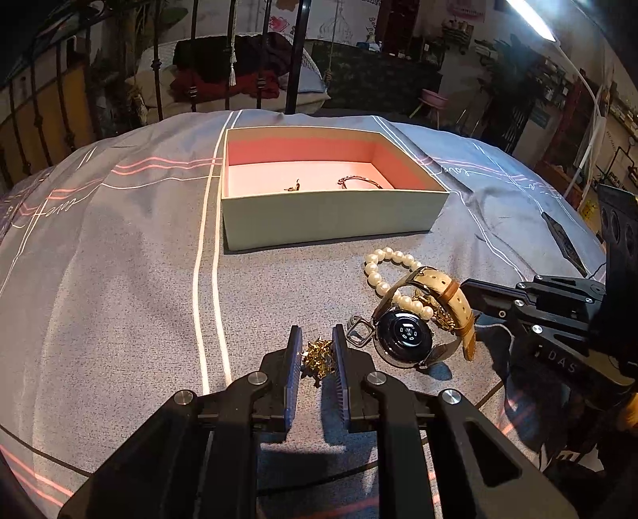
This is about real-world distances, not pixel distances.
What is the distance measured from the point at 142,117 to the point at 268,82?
700 millimetres

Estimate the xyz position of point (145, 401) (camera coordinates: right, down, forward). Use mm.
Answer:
(-93, 71, 93)

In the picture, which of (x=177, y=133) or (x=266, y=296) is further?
(x=177, y=133)

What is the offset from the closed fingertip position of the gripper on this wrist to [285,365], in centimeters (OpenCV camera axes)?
(-1.3, 0.3, -4.0)

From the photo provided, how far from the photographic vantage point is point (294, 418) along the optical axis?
104 millimetres

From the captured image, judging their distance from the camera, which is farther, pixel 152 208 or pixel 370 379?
pixel 152 208

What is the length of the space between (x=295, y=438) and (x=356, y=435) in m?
0.030

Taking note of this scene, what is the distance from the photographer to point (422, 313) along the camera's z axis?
0.159m

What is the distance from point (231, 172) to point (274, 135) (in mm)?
66

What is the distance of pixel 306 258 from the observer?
7.27 inches

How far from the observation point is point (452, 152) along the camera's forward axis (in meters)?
0.417

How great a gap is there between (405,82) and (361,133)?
9.325 ft

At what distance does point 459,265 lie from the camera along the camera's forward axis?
0.645 ft

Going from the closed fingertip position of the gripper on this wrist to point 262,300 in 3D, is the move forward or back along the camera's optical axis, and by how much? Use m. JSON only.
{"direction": "forward", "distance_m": 0.022}

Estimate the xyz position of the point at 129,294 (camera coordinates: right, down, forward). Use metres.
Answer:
(-0.132, 0.017, 0.134)

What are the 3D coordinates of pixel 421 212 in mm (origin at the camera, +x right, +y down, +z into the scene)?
(96, -53, 211)

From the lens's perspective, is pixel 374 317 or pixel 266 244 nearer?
pixel 374 317

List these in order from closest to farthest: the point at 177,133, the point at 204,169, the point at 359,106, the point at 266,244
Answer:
the point at 266,244, the point at 204,169, the point at 177,133, the point at 359,106

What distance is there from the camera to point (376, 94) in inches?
83.10

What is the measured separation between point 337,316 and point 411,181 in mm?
185

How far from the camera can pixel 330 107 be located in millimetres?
2065

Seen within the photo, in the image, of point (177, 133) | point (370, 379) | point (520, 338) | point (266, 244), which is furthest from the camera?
point (177, 133)

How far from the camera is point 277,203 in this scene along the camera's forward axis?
16.0cm

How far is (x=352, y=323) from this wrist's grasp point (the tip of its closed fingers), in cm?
2.9

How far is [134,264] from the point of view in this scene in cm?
14.9

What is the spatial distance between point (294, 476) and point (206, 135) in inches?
15.63

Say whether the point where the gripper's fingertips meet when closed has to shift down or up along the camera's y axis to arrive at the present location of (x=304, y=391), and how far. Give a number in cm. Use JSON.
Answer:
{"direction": "down", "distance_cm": 2.9}
